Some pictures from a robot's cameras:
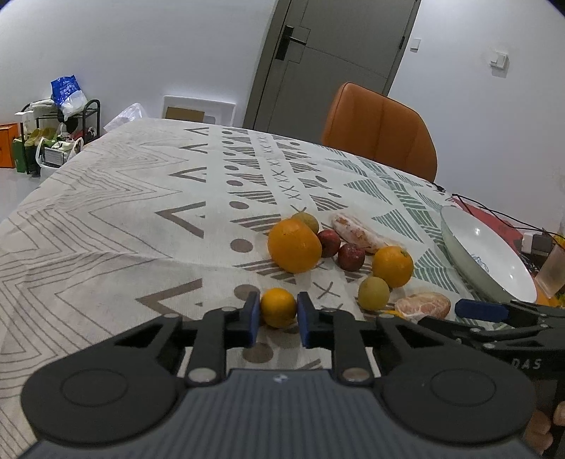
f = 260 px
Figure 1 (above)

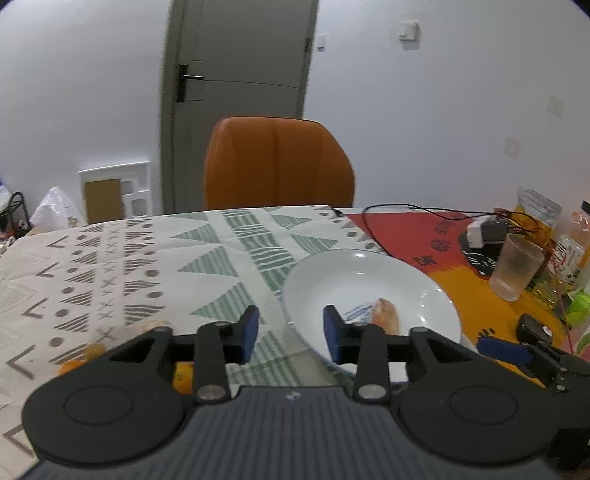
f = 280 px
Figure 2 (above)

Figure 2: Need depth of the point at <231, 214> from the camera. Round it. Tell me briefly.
Around 49 cm.
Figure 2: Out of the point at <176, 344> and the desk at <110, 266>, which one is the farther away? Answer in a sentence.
The desk at <110, 266> is further away.
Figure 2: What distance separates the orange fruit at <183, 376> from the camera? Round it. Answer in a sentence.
It's about 18 cm away.
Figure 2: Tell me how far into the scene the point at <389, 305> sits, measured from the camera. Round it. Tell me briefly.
30 cm, roughly.
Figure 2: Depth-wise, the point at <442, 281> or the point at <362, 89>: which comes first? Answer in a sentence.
That's the point at <442, 281>.
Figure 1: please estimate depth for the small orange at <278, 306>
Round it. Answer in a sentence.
It's 14 cm away.
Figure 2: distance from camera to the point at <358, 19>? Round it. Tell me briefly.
99 cm, roughly.
